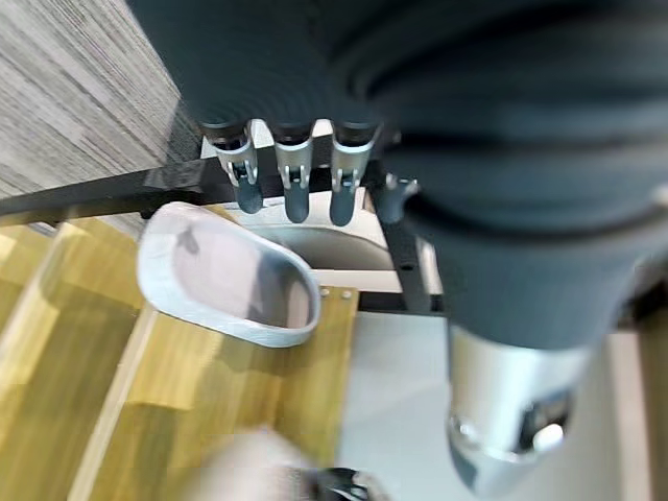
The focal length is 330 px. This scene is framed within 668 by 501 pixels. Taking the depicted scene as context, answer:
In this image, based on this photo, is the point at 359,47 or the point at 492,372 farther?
the point at 492,372

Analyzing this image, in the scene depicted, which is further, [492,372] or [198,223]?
[198,223]

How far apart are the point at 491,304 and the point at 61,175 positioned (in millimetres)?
655

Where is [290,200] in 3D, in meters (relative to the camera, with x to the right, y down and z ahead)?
(-0.026, -0.035, 0.165)

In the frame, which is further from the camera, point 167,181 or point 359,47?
point 167,181

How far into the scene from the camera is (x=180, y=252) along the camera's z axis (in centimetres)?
19.0

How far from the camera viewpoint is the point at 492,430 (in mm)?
89

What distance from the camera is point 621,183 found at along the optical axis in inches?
1.69

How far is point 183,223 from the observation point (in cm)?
19.5

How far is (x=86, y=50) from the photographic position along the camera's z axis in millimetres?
522

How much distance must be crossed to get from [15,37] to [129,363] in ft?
1.817

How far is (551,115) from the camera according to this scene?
0.040 meters

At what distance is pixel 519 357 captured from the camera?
2.74 inches

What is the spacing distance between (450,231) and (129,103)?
728 mm

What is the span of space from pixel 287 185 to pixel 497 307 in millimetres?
118

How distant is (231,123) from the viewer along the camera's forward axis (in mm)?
88

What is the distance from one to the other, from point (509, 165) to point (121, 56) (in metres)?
0.758

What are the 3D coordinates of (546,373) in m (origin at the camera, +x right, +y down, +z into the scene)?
(0.044, 0.022, 0.070)

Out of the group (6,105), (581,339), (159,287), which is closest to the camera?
(581,339)

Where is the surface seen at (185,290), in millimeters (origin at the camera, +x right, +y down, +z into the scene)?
(-92, 13, 193)

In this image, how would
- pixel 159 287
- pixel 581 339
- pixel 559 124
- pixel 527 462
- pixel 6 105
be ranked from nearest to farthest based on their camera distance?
pixel 559 124, pixel 581 339, pixel 527 462, pixel 159 287, pixel 6 105

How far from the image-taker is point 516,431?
8.8cm

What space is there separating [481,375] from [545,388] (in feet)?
0.044
